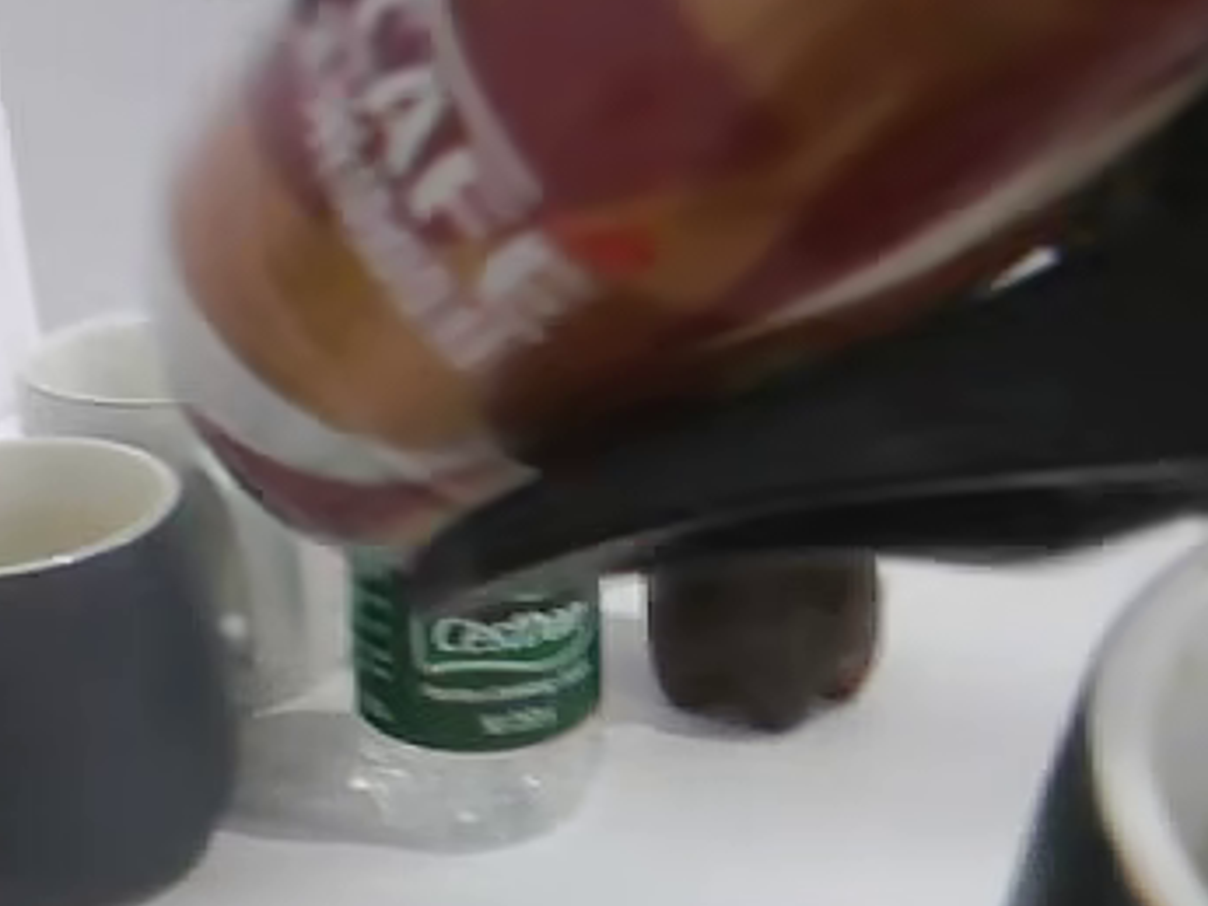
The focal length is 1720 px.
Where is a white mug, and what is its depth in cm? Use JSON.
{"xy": [92, 379], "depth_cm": 44.9}
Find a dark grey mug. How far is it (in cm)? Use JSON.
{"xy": [15, 715], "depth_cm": 34.8}
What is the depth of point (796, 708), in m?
0.43
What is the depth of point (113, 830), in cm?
36.6
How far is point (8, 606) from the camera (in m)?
0.34
